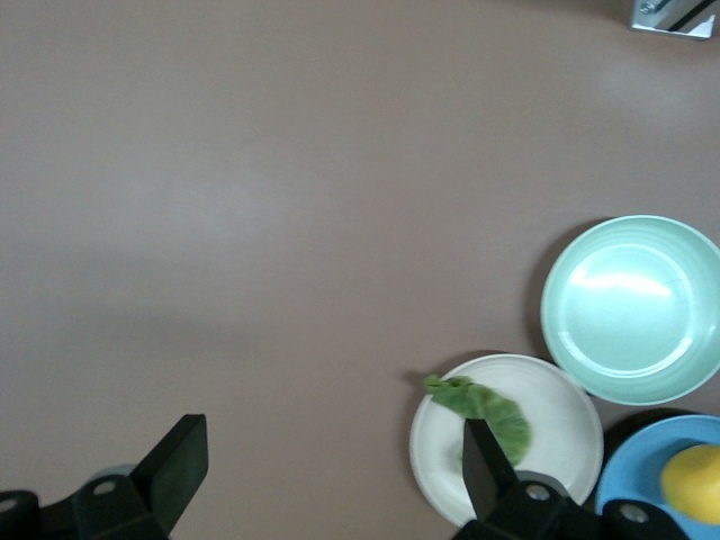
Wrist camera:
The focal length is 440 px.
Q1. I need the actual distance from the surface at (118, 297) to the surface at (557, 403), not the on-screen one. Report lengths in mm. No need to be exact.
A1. ~505mm

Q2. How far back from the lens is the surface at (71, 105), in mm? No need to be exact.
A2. ~498mm

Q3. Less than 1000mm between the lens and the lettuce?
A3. yes

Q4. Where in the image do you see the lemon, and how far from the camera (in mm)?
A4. (695, 478), 416mm

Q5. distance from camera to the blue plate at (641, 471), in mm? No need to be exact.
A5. ~461mm

